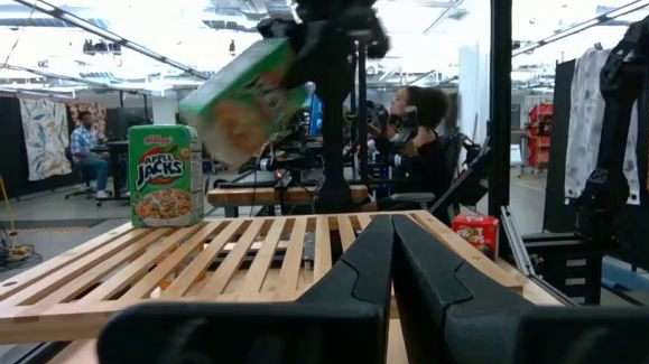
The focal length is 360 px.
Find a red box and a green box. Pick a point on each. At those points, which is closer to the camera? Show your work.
Red box: pixel (476, 227), depth ≈ 62.2 cm
Green box: pixel (165, 147), depth ≈ 37.9 cm
Comparison: 37.9 < 62.2
Answer: green box
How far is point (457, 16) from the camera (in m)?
4.85
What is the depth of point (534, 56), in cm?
466.6
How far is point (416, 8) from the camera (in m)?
4.75
